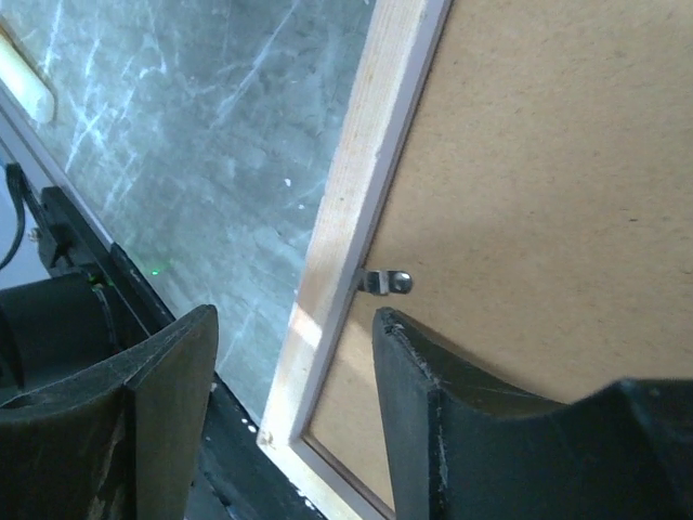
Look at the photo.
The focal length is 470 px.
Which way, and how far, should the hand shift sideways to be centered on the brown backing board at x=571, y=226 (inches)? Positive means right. 2.8
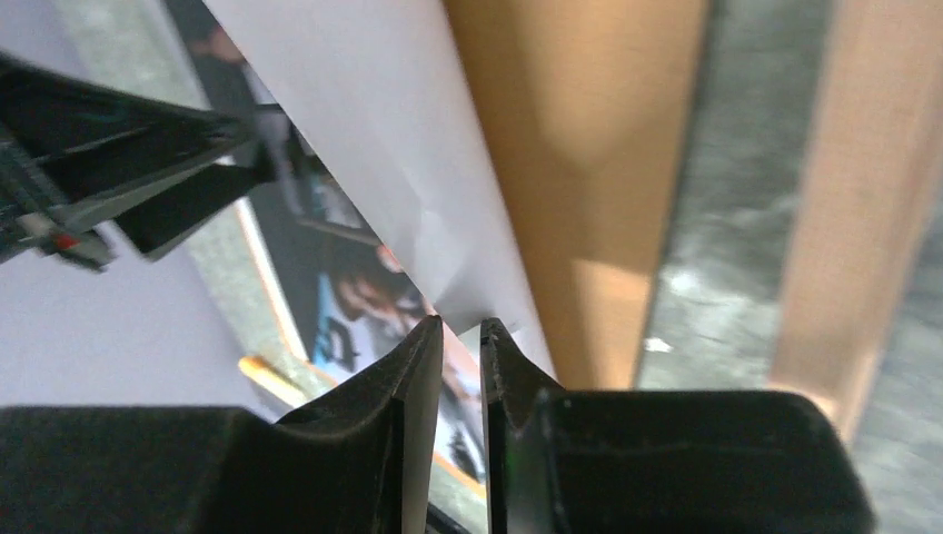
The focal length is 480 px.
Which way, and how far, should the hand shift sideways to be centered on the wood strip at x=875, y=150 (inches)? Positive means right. 2.9
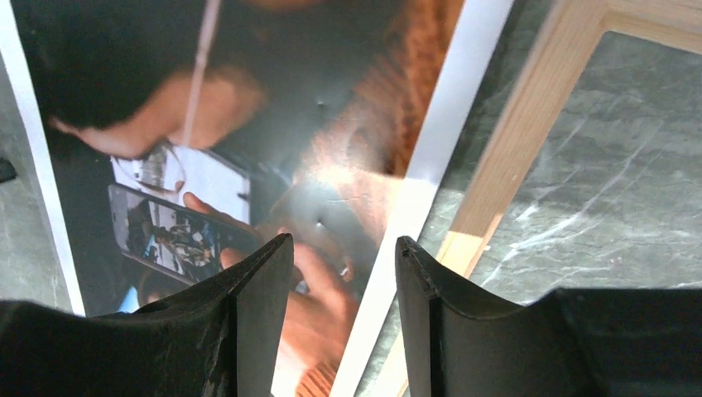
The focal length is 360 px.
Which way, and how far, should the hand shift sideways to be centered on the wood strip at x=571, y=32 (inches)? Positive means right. 3.3
